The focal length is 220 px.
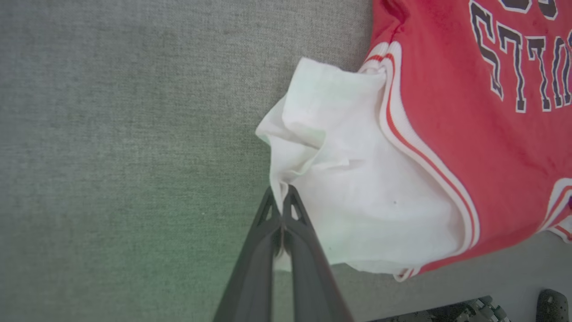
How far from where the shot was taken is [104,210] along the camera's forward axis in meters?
0.113

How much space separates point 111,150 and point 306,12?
136 mm

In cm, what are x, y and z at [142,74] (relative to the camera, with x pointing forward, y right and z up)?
(11.5, -7.6, 4.3)

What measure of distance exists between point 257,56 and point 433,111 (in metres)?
0.128

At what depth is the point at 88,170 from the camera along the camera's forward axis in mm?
112

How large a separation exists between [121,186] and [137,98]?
4.7 centimetres

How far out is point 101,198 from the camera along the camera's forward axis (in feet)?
0.371

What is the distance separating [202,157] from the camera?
0.121m

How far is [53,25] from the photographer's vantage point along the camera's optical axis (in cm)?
10.8

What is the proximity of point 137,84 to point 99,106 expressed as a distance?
2.2 cm

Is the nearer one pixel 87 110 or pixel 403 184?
pixel 87 110

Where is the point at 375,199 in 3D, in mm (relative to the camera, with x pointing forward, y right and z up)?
(136, 56, -28)

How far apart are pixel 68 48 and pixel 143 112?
5.1 cm

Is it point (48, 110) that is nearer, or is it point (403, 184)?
point (48, 110)

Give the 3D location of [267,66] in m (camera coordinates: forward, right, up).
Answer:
(0.127, -0.010, 0.051)

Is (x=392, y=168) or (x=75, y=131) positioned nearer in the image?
(x=75, y=131)

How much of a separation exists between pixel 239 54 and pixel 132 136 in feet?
0.239

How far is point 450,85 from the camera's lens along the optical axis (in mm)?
160

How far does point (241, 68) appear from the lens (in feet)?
0.408

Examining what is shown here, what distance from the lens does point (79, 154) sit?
0.362 ft

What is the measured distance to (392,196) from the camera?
0.142m
